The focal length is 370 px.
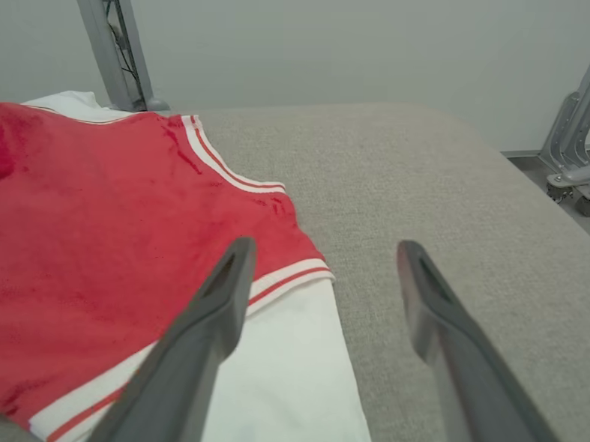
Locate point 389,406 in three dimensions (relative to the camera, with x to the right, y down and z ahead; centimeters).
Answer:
(4.4, 8.7, 15.9)

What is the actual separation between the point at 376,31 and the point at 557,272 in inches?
25.00

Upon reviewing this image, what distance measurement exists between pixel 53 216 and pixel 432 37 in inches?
29.32

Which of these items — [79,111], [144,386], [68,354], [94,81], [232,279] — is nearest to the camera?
[144,386]

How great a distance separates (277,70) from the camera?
2.442 feet

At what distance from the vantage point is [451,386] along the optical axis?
0.069m

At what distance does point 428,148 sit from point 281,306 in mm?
242

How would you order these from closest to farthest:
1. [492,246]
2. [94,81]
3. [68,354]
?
[68,354]
[492,246]
[94,81]

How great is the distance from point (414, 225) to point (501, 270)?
6.7cm

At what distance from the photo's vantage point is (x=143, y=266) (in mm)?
222

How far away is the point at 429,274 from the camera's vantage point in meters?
0.094

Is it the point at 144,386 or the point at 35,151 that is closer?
the point at 144,386

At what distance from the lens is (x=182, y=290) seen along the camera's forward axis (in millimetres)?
209

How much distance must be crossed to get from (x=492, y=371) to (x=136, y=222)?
0.759 feet

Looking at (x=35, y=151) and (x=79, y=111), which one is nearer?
(x=35, y=151)

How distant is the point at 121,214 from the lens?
25.2 centimetres

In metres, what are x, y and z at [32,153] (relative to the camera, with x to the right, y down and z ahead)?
(-0.202, -0.051, 0.307)

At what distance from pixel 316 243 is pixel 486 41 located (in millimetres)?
739

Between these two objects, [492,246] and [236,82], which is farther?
[236,82]

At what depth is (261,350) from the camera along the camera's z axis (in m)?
0.182

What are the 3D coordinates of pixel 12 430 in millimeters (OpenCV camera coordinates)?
(-125, 93, 161)

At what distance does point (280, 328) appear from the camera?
0.193 metres

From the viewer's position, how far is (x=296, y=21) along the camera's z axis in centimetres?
70.1
